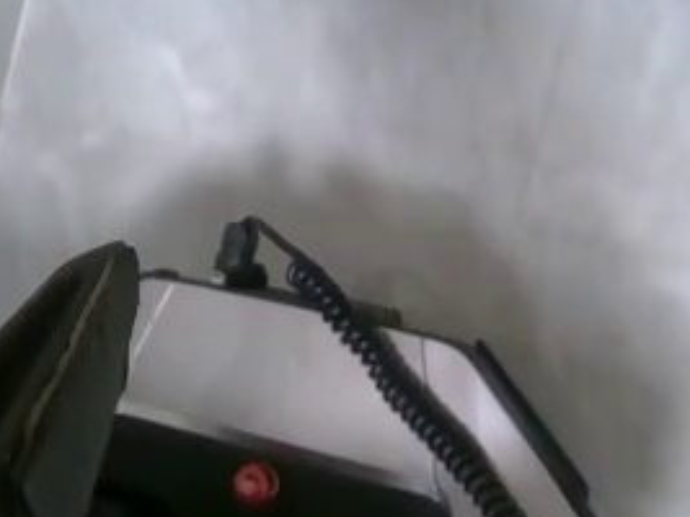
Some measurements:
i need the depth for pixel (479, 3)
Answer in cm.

76.6 centimetres

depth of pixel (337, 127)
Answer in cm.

79.9 centimetres

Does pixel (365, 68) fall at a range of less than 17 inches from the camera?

no

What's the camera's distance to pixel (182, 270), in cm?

84.0 centimetres

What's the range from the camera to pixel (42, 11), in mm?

899 millimetres

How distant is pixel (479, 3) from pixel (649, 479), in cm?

43.9 centimetres

